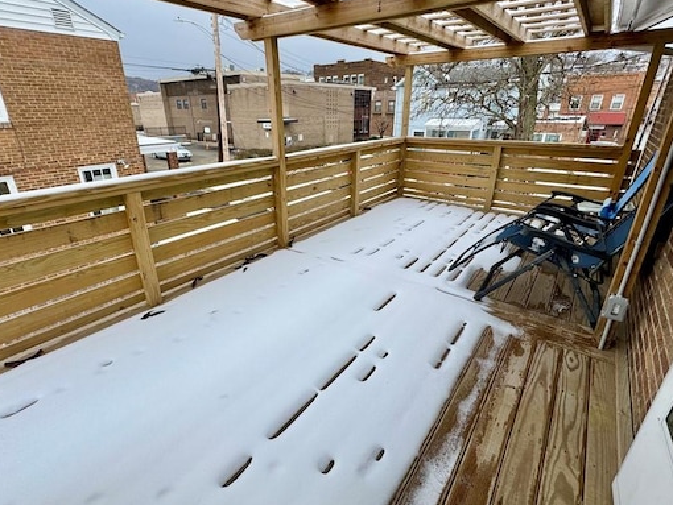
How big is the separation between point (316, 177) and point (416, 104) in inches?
242

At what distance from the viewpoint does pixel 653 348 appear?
155cm

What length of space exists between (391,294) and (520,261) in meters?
1.40

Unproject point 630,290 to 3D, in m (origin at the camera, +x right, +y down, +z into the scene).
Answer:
(1.51, 0.20, 1.86)

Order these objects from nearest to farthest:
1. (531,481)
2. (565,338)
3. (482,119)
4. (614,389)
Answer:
(531,481), (614,389), (565,338), (482,119)

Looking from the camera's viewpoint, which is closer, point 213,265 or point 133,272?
point 133,272

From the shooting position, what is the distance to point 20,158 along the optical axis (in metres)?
4.47

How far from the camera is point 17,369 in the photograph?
1736 millimetres

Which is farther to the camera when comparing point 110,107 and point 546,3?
point 110,107

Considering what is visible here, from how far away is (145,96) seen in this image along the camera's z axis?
17678 mm

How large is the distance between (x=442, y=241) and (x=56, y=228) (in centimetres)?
317

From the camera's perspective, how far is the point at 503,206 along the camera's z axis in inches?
182

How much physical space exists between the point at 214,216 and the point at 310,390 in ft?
5.39

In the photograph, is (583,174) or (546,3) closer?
(546,3)

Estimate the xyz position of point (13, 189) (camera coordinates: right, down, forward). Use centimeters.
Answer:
(-458, -90, 462)

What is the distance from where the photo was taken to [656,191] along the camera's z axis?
1.65 meters

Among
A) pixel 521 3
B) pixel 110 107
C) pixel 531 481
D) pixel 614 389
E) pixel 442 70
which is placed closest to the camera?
pixel 531 481

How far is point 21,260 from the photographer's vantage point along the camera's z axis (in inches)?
68.3

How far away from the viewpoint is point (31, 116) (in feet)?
14.7

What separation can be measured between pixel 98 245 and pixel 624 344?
313cm

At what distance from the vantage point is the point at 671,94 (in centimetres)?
313

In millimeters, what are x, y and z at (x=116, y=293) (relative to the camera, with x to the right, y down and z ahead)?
(-1448, 267, 2180)

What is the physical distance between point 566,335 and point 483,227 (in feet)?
6.86
